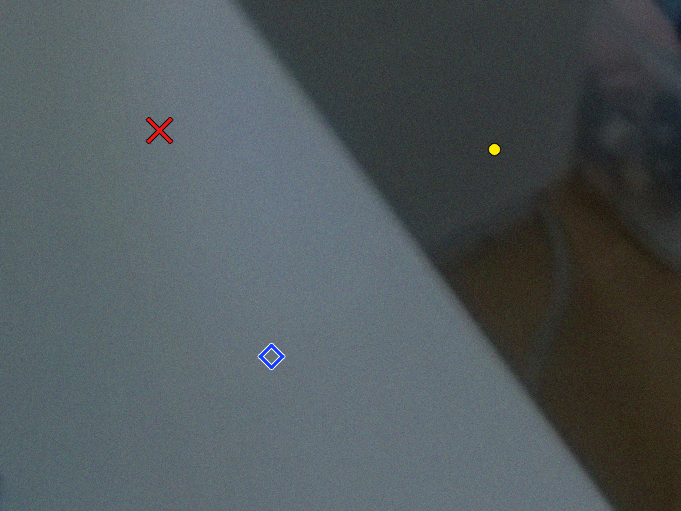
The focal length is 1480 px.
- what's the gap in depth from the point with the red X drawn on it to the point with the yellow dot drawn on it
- About 81.1cm
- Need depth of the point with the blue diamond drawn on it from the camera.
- About 50.6cm
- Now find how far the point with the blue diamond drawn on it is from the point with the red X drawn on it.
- About 11.8cm
